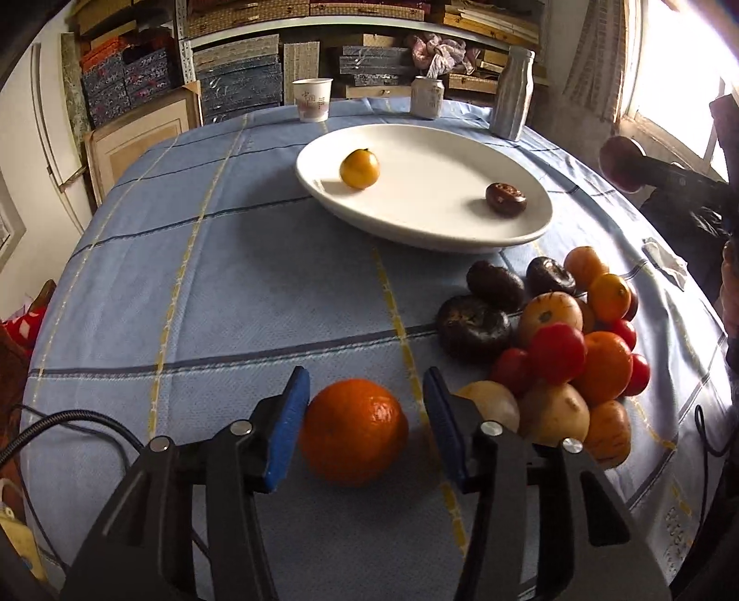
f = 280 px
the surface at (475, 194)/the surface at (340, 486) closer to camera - the surface at (340, 486)
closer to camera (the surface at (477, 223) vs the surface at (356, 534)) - the surface at (356, 534)
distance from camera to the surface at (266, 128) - 0.42 m
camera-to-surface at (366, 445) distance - 0.10 m
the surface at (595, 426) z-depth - 0.10 m
